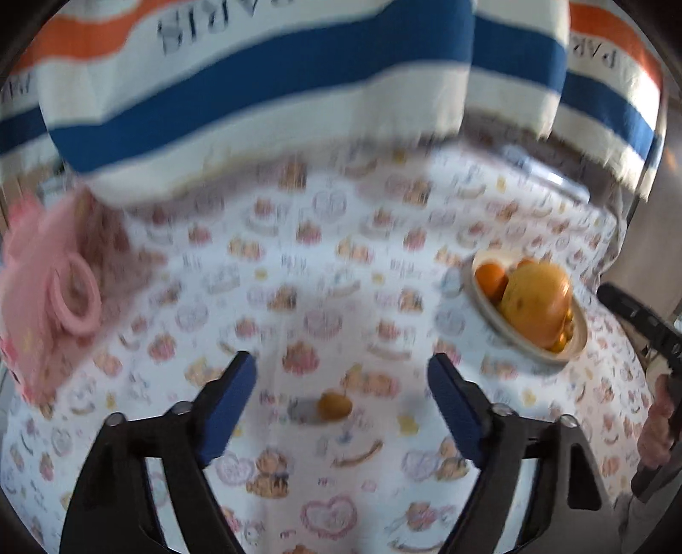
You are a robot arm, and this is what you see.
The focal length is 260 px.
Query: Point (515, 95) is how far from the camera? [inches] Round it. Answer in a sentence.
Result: It's roughly 6 inches from the lens.
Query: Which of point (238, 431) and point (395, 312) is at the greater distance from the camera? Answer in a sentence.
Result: It's point (395, 312).
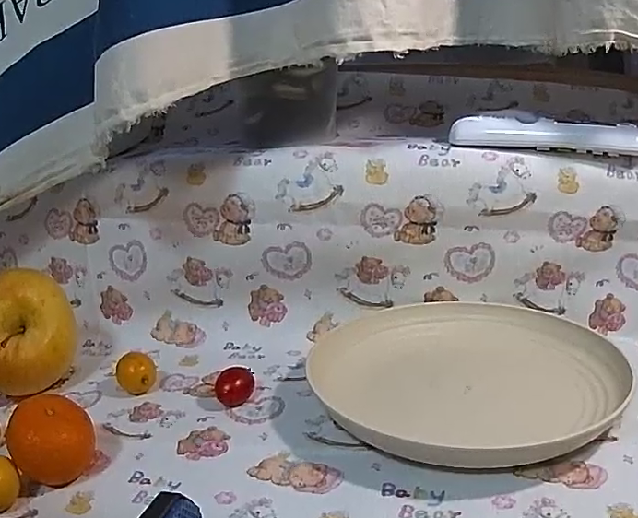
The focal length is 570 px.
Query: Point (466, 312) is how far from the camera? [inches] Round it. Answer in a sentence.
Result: It's roughly 16 inches from the lens.
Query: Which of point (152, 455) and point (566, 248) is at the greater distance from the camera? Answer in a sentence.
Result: It's point (566, 248).
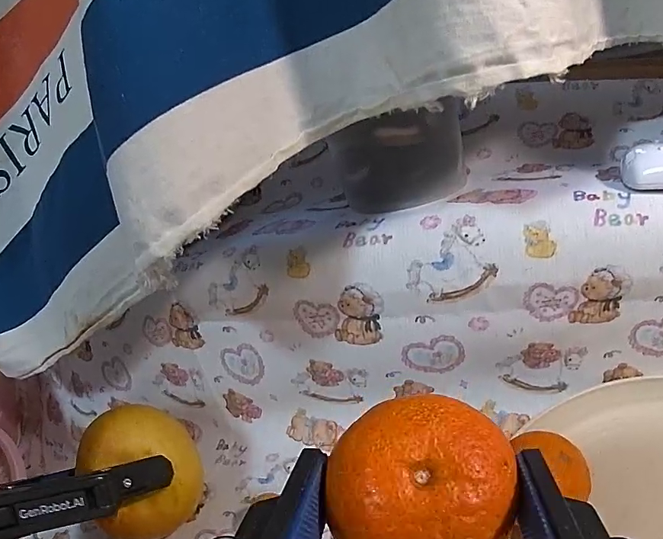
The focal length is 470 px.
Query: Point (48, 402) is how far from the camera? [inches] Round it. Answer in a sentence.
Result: It's roughly 17 inches from the lens.
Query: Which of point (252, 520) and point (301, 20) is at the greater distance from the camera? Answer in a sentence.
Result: It's point (301, 20).
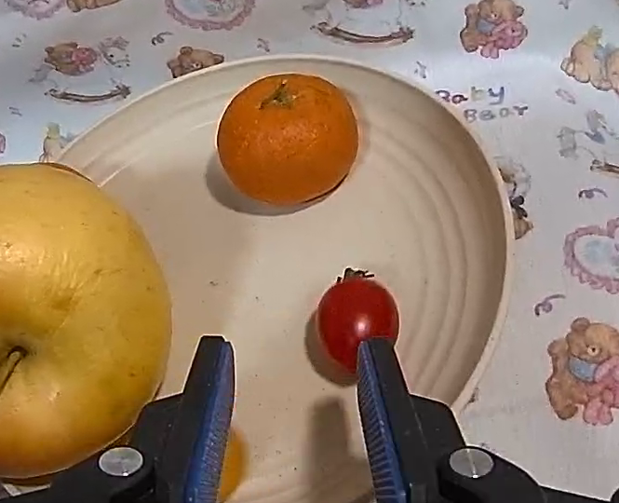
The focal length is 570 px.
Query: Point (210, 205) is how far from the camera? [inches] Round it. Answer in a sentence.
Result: It's roughly 9 inches from the lens.
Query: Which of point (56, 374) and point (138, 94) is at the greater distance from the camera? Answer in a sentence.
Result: It's point (138, 94).
